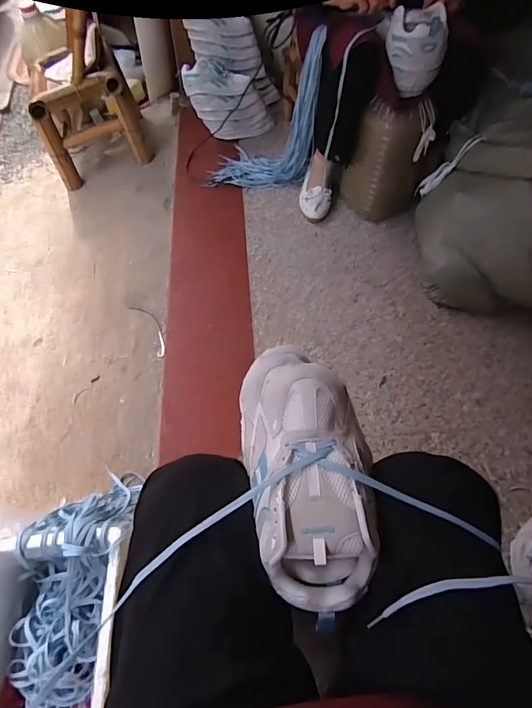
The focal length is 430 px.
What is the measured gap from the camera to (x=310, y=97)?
3.809 ft

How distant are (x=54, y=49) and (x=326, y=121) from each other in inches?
38.57

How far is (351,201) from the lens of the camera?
4.160 ft

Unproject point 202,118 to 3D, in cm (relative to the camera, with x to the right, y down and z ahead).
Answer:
(-20.5, -76.3, 140.2)

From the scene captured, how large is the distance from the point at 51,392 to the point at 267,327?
21.42 inches

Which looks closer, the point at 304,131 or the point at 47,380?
the point at 47,380

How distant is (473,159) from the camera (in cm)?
102.0

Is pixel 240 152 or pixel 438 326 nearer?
pixel 438 326

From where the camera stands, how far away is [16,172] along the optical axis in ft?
5.03

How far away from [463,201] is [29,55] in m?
1.46

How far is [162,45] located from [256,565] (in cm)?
175.0

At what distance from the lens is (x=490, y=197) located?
0.96 m

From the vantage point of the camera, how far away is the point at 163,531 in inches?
16.57

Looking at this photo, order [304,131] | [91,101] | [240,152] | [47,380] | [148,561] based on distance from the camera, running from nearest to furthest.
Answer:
[148,561] < [47,380] < [304,131] < [240,152] < [91,101]

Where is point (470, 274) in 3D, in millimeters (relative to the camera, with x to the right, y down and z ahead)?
(476, -185, 1010)

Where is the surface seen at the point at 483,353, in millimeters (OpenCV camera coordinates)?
(520, -2, 1034)

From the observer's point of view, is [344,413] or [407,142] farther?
[407,142]

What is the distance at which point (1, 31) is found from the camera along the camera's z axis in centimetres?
205.6

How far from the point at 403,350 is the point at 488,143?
1.652 ft

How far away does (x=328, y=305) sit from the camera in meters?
1.11

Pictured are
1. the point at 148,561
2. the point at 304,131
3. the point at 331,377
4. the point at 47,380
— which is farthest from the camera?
the point at 304,131

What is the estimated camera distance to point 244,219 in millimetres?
1275

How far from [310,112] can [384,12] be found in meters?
0.29
